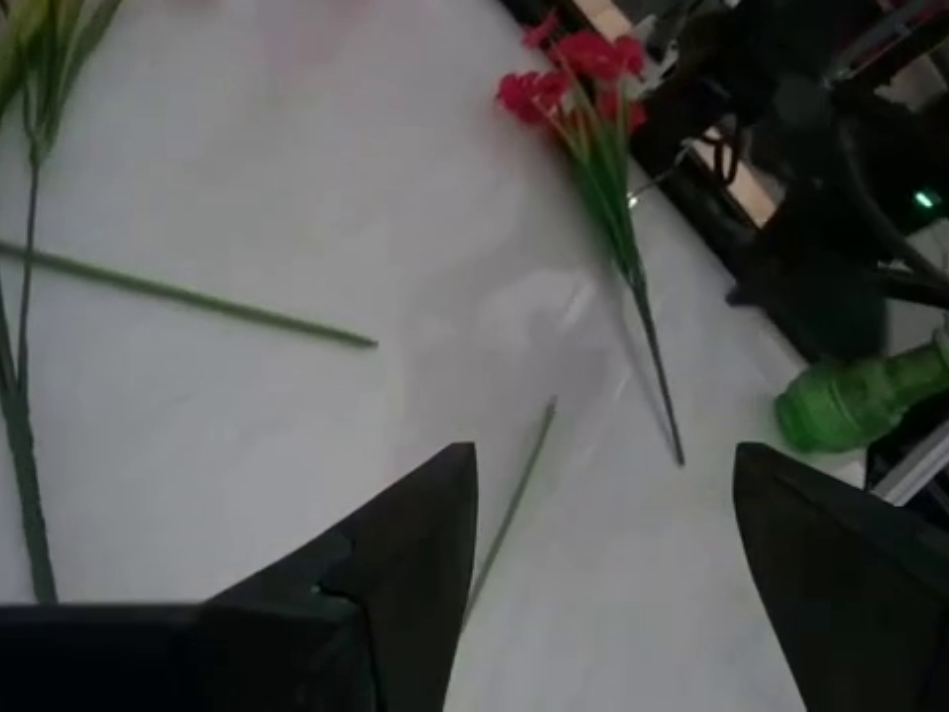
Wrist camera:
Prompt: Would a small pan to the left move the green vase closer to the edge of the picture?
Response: yes

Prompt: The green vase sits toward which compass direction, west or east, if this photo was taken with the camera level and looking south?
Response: west

